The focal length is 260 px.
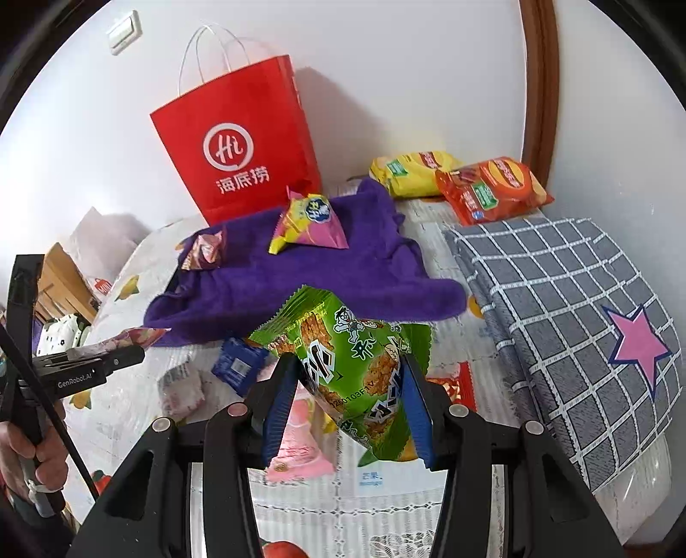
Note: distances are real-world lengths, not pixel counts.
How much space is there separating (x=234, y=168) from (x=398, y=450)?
430 millimetres

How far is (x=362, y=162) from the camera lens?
1.616ft

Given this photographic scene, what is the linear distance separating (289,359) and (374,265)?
0.227 m

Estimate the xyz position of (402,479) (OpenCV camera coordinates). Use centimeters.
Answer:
(4.0, 14.1, 16.0)

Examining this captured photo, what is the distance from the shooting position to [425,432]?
7.0 cm

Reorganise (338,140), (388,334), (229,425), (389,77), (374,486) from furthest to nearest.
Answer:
1. (338,140)
2. (389,77)
3. (374,486)
4. (388,334)
5. (229,425)

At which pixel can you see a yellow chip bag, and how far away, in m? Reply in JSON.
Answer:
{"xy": [412, 172], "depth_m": 0.391}

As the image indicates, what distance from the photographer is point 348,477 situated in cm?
16.7

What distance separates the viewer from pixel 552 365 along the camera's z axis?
164mm

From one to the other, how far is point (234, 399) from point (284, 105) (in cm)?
37.7

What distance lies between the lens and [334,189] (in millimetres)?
487

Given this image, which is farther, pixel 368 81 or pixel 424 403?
pixel 368 81

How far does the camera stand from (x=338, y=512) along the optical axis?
148 millimetres

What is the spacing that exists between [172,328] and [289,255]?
0.603 ft

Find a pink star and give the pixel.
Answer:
(638,344)

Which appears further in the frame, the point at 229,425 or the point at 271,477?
the point at 271,477

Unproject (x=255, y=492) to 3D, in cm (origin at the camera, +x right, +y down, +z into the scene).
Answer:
(-7.7, 16.6, 16.3)

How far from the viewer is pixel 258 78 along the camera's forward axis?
25.7 centimetres

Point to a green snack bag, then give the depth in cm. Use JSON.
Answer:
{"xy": [356, 365], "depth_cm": 9.6}

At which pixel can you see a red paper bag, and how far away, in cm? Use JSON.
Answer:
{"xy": [240, 150], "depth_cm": 34.2}

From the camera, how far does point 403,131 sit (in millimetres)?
442
